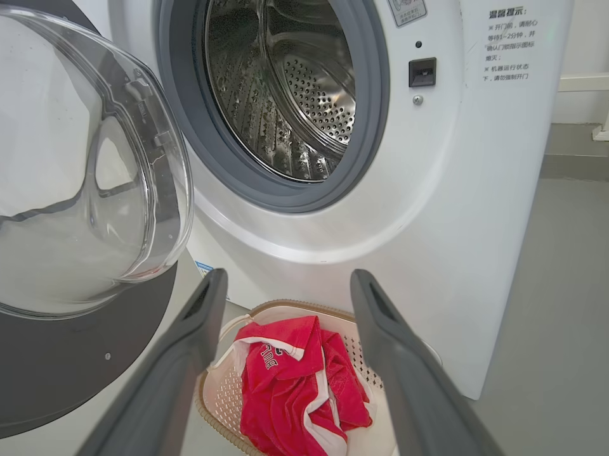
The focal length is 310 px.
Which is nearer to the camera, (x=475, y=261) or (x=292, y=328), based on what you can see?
(x=475, y=261)

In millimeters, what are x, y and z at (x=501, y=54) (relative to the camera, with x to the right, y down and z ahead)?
(149, -131, 253)

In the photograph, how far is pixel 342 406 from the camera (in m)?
0.47

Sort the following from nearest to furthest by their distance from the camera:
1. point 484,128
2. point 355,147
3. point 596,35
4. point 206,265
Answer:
1. point 484,128
2. point 355,147
3. point 206,265
4. point 596,35

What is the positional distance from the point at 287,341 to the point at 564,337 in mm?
523

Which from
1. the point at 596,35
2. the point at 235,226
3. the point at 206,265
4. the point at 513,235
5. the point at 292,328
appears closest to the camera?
the point at 513,235

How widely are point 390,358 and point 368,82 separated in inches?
12.32

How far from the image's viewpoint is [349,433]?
0.47m

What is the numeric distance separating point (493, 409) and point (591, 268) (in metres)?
0.45

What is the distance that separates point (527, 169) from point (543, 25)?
4.28 inches

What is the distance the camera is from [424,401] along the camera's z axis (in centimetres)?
6.4

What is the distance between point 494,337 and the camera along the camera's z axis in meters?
0.40

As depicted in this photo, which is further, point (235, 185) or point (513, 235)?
point (235, 185)

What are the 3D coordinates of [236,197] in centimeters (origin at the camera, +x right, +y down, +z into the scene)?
(-12.0, -5.4, 54.9)

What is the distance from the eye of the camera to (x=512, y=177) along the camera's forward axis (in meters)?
0.29

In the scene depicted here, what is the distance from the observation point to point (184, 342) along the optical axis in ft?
0.24

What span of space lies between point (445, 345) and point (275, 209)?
0.33 metres

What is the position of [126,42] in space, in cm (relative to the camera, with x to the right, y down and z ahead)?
(-27.4, -28.8, 47.7)

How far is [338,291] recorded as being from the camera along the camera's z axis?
506 mm

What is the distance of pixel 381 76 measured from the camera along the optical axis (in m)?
0.33

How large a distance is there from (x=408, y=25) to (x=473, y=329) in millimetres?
359

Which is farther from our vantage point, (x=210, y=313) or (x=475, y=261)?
(x=475, y=261)

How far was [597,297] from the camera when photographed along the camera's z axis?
0.65m
